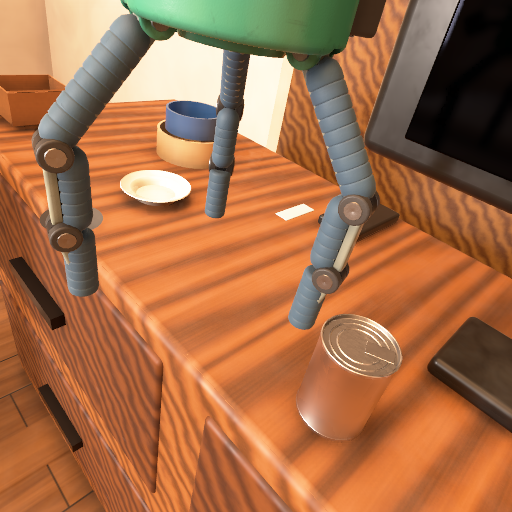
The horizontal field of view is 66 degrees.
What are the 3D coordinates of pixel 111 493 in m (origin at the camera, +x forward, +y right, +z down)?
(0.797, -0.291, 0.478)

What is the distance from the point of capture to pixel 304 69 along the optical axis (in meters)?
0.16

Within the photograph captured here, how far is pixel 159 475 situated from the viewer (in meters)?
0.55

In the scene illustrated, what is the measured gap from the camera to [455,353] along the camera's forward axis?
1.402 feet

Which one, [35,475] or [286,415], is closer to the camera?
[286,415]

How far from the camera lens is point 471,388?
0.40m

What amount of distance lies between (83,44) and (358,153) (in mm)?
2793

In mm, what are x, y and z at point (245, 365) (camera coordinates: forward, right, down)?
(396, -11, 110)

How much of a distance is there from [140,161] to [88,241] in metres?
0.58

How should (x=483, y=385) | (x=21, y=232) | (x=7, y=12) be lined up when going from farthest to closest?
(x=7, y=12) > (x=21, y=232) > (x=483, y=385)

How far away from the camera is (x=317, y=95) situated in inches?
6.51

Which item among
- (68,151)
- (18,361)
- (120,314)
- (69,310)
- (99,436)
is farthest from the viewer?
(18,361)

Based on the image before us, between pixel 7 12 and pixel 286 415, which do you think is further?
pixel 7 12

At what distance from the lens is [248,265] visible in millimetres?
533

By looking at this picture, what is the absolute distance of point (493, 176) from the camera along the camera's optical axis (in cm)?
35.2

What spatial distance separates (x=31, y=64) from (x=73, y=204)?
3.36m

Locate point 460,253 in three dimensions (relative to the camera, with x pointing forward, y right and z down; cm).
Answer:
(66.5, 34.3, -0.4)

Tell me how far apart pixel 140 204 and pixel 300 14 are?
20.20 inches

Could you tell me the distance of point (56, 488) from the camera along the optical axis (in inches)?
38.22

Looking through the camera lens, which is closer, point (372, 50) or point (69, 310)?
point (69, 310)

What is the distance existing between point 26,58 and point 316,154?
2.57 metres

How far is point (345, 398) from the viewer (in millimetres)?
314

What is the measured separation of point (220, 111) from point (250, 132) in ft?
4.70
